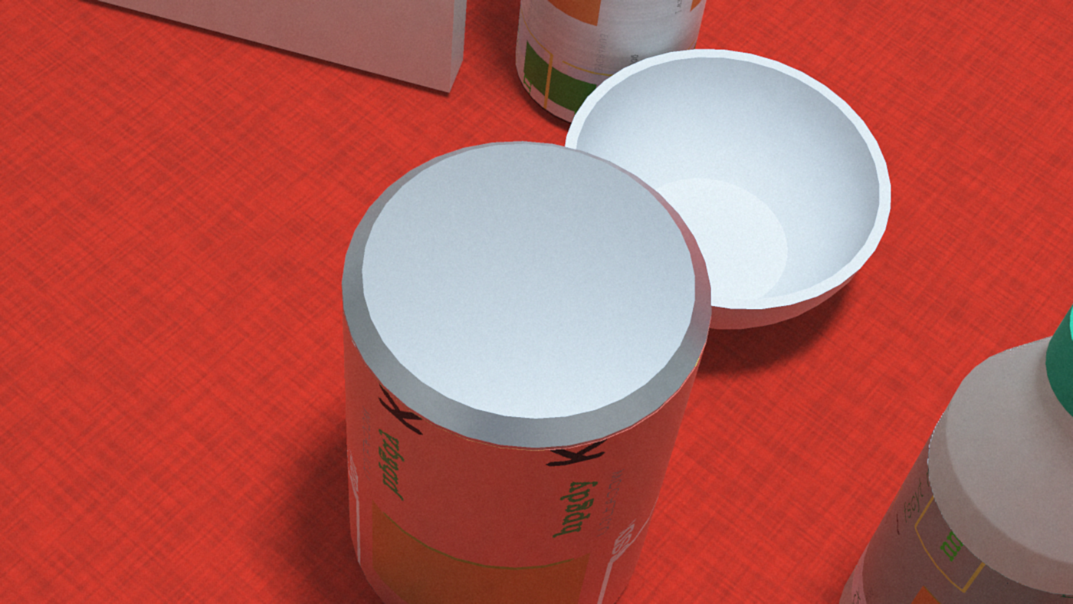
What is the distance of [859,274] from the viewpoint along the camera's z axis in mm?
464

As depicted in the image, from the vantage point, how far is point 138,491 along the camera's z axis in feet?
1.338

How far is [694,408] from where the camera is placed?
1.426 ft

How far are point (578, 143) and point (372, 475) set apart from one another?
13.2 centimetres

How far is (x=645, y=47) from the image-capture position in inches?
17.82

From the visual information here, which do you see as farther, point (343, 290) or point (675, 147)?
point (675, 147)

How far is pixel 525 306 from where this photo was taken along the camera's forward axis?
0.316 metres

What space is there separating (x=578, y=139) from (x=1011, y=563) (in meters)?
0.173

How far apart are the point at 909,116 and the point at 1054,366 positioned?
0.214 metres

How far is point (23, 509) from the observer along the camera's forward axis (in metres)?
0.403

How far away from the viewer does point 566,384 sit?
307mm

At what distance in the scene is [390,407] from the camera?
1.023ft

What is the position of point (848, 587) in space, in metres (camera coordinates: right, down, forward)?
(0.077, 0.070, 0.399)

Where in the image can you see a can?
(515, 375)

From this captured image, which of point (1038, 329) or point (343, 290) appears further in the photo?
point (1038, 329)

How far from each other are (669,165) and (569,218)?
5.84 inches

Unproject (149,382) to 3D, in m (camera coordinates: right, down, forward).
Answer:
(-0.102, 0.021, 0.426)

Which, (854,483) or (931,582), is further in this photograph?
(854,483)
